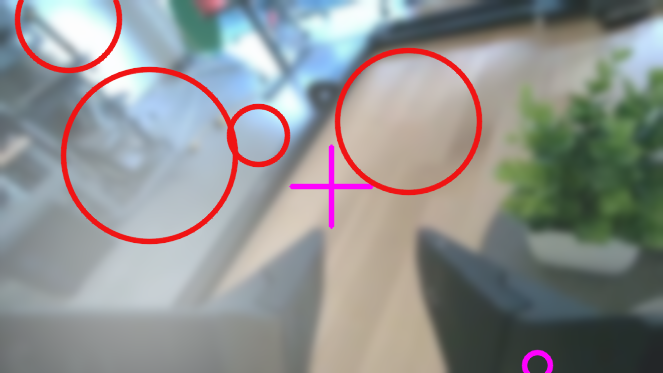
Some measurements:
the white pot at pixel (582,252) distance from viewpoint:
0.24 m
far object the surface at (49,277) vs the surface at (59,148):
the surface at (59,148)
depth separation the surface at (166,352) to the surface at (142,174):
3.09 m
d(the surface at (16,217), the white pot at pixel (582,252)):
2.89 m
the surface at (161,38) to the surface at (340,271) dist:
4.87 m
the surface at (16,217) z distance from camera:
2.11 m
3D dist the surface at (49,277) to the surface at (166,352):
2.72 m
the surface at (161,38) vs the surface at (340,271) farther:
the surface at (161,38)
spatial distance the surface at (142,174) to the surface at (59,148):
0.65 m
